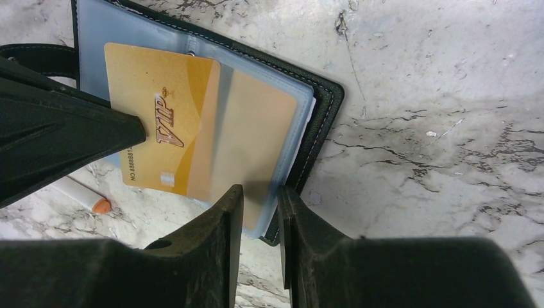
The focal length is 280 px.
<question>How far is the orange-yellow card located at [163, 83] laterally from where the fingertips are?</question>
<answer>About 4.8 cm left.</answer>
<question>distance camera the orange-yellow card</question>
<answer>Roughly 13.8 cm from the viewpoint.</answer>
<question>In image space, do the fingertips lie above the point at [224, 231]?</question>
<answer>Yes.</answer>
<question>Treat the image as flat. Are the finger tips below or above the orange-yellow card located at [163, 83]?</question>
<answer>In the image, the finger tips are below the orange-yellow card located at [163, 83].</answer>
